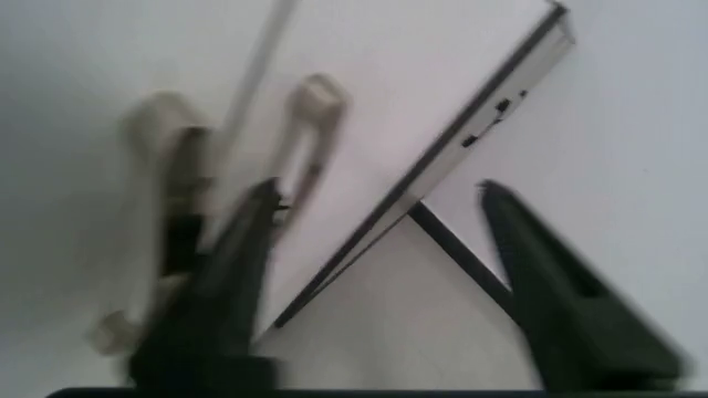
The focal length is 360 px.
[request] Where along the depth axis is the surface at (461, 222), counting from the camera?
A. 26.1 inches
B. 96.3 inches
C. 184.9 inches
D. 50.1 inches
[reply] D
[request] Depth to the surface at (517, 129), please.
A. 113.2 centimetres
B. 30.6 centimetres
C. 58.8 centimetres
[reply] A
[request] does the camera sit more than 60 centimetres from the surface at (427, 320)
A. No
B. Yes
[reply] B
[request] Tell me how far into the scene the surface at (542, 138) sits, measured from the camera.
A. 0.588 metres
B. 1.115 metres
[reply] B
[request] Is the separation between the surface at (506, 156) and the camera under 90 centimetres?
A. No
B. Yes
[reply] A
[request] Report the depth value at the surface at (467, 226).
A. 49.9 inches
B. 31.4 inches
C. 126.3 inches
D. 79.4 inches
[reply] A
